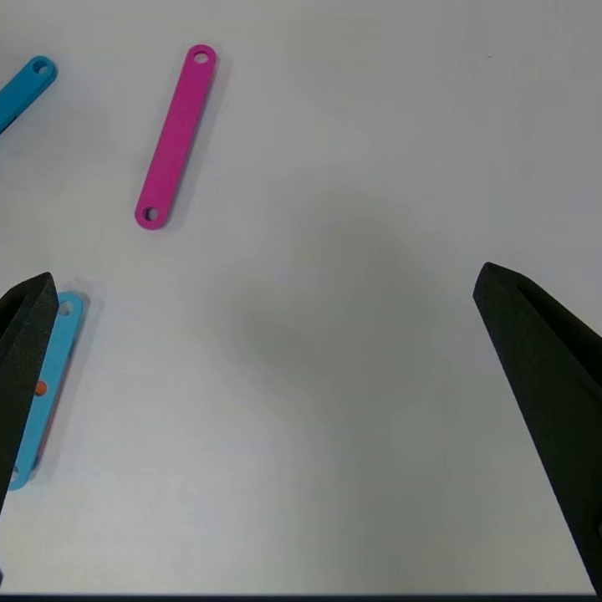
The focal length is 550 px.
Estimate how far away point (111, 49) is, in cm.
37.5
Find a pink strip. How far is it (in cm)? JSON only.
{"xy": [200, 63], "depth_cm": 35.6}
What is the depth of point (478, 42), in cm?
36.7
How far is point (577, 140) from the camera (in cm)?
35.2
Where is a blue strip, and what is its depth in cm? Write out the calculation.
Pixel: (70, 323)
Edge pixels: (23, 484), (73, 293)
Size in pixels = √((73 − 23)² + (484 − 293)²) = 197 px
Physical size ≈ 11.5 cm
Distance = focal length × physical size ÷ size in pixels = 550 × 11.5 ÷ 197 = 32.1 cm
